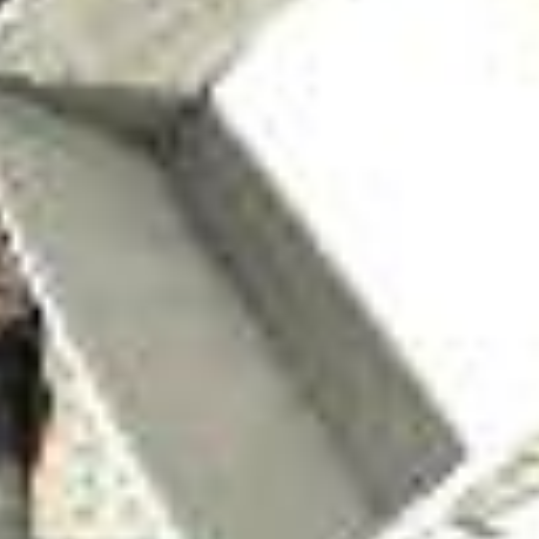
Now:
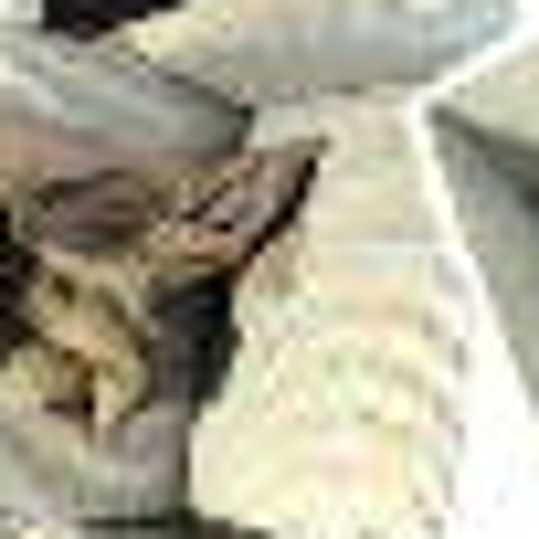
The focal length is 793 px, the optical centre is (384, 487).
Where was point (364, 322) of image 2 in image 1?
hidden
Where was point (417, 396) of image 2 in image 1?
hidden
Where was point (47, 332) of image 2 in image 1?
out of view
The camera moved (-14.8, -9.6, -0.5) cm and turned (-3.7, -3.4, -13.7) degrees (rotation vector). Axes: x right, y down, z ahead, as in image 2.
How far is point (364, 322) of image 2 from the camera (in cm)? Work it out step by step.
In image 1: hidden, so can't triangulate
Depth ~ 94.0 cm
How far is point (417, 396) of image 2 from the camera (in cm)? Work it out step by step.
In image 1: hidden, so can't triangulate
Depth ~ 89.9 cm
